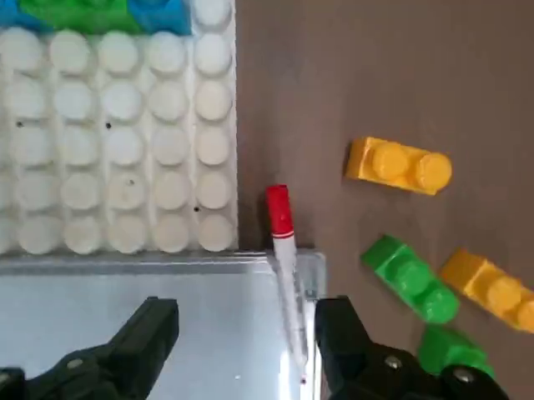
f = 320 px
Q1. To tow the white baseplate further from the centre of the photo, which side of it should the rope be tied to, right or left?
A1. left

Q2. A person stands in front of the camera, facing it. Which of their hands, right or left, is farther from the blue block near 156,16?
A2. left

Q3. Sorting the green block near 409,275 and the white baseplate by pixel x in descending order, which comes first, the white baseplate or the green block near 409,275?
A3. the green block

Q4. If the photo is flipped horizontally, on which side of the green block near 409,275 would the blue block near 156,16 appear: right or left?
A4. right

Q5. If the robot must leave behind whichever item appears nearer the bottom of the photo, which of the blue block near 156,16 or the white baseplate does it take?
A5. the blue block

